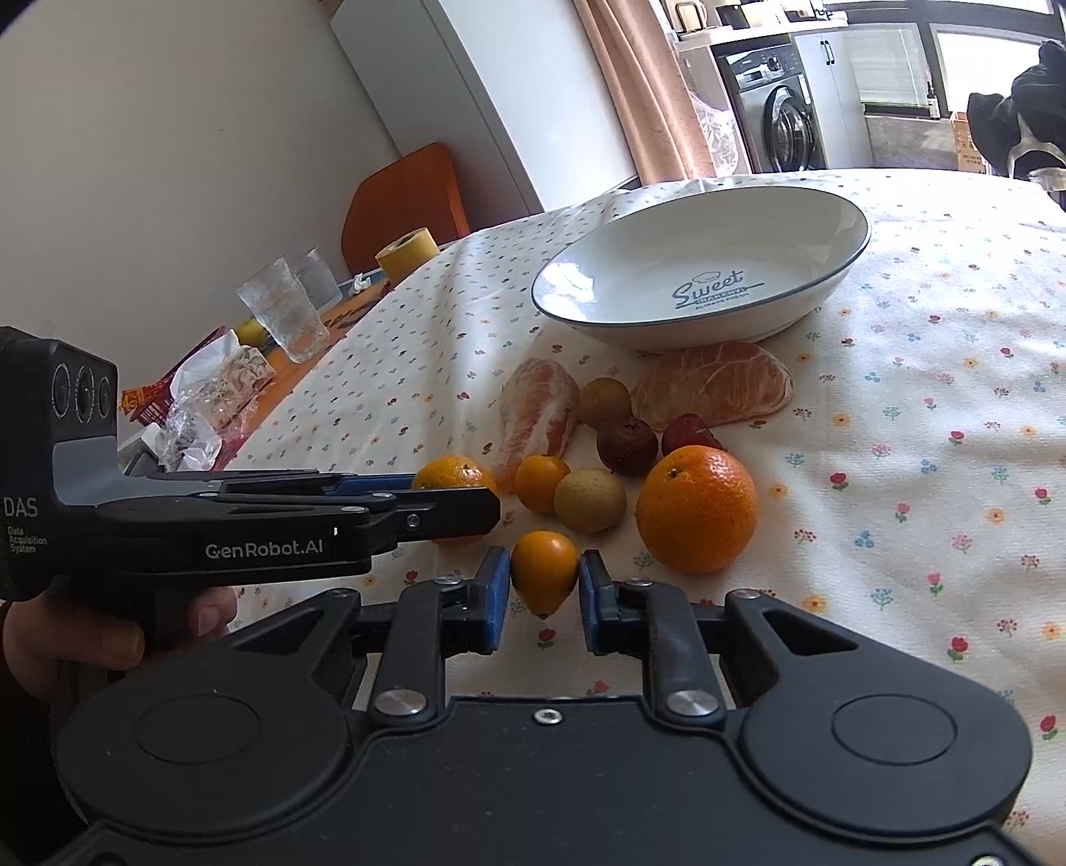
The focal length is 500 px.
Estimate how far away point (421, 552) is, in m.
0.23
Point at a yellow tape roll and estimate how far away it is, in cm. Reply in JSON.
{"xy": [405, 254], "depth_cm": 59.1}
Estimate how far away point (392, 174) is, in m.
1.16
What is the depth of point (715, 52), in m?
1.14
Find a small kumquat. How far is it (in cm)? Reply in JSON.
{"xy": [543, 571], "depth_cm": 12.9}
